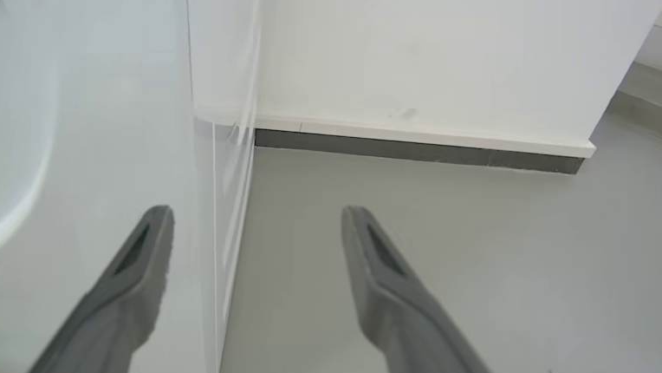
the dark baseboard at (418, 153) camera distance: 94.2 cm
measured depth of the surface at (549, 27): 79.5 cm
the surface at (94, 193) camera depth: 23.4 cm
